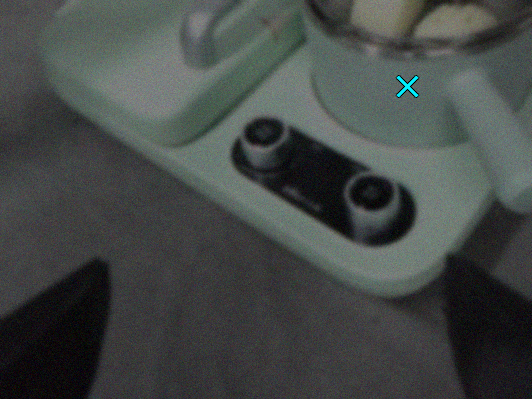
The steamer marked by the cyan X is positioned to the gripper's right.
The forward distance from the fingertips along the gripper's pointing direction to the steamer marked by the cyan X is 262 mm.
